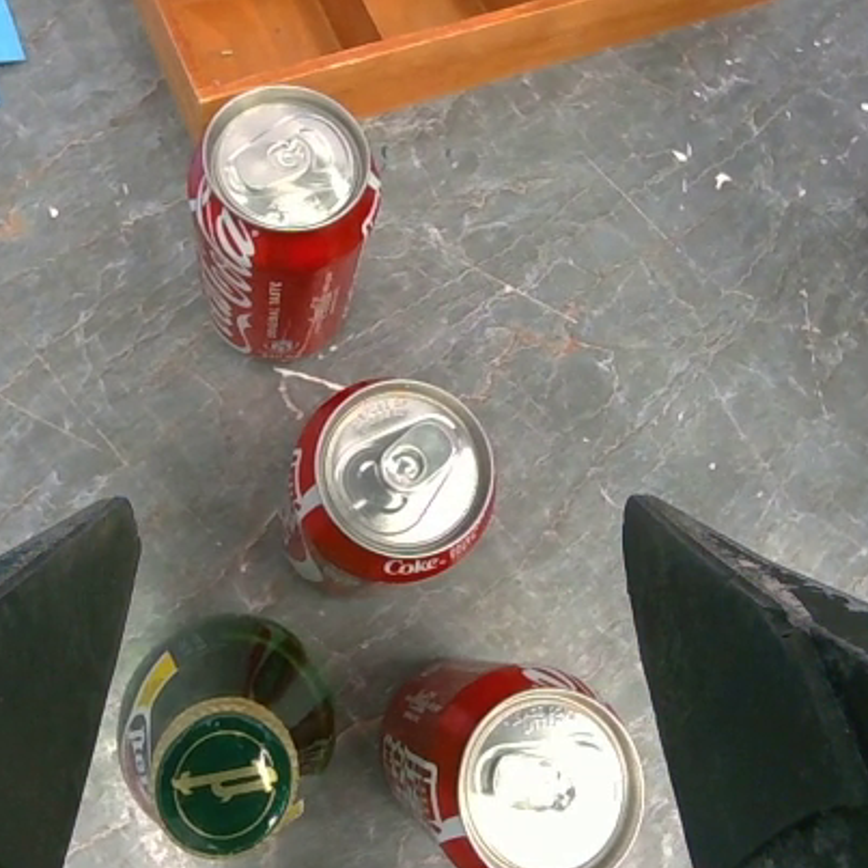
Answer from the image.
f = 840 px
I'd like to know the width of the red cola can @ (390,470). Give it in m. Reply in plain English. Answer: A grasp on the red cola can @ (390,470) requires a jaw opening of about 0.063 m.
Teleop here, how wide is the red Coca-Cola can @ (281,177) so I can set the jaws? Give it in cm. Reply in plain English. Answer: Width-wise, the red Coca-Cola can @ (281,177) comes in at 5.8 cm.
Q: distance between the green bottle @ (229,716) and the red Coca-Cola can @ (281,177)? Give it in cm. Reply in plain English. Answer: A straight line from the green bottle @ (229,716) to the red Coca-Cola can @ (281,177) would be 17.1 cm long.
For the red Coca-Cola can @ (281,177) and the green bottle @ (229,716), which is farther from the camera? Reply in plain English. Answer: In this photo, of the red Coca-Cola can @ (281,177) and the green bottle @ (229,716), the more distant one is the red Coca-Cola can.
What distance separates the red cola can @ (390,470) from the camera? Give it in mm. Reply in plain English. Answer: Relative to the camera, the red cola can @ (390,470) sits at a depth of 247 mm.
